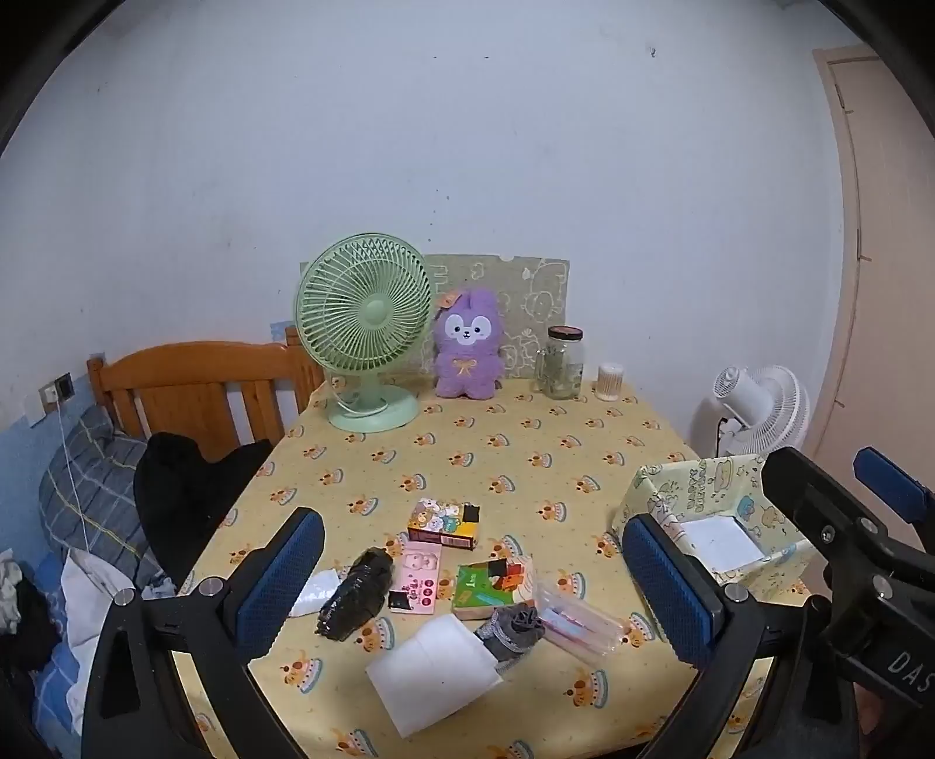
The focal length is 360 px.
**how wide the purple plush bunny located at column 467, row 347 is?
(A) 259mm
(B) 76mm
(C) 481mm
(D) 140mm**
(D) 140mm

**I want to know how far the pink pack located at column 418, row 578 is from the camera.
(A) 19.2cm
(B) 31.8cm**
(B) 31.8cm

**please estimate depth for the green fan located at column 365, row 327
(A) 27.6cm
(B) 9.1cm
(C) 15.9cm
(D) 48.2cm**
(D) 48.2cm

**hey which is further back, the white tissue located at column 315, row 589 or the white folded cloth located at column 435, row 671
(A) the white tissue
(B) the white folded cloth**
(A) the white tissue

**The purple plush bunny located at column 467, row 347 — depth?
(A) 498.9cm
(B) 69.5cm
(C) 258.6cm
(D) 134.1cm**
(B) 69.5cm

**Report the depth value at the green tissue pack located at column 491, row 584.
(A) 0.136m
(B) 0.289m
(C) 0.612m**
(B) 0.289m

